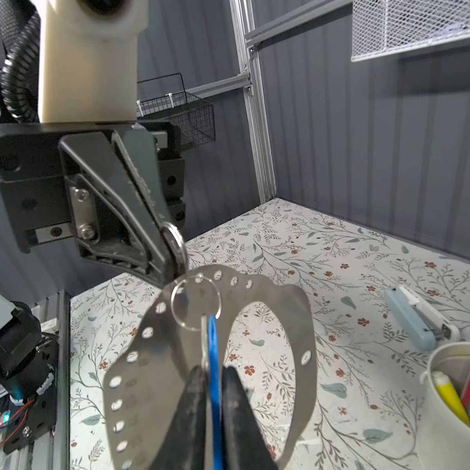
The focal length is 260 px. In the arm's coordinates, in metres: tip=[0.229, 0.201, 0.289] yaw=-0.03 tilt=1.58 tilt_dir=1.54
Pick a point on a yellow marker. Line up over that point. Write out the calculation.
Yellow marker: pixel (444, 387)
Going straight down, the gripper lands at: (212, 379)
Offset right in the picture ≈ 0.177 m
Offset up in the picture ≈ 0.090 m (measured parallel to the ground, though from here the point appears below the landing spot)
Picture right, in the arm's axes = (cos(yaw), sin(yaw)) = (cos(-0.03), sin(-0.03)) = (1.000, -0.030)
Picture up, in the arm's axes = (-sin(yaw), cos(yaw)) = (0.030, 1.000)
Move = offset right * picture right + offset up * picture up = 0.177 * (1.000, -0.030) + 0.090 * (0.030, 1.000) = (0.180, 0.085) m
Target = tip + move = (0.229, 0.201) + (0.180, 0.085) = (0.409, 0.286) m
Distance to move = sqrt(0.180^2 + 0.085^2) = 0.199 m
Lined up to begin with (within 0.02 m)? 0.199 >= 0.02, so no
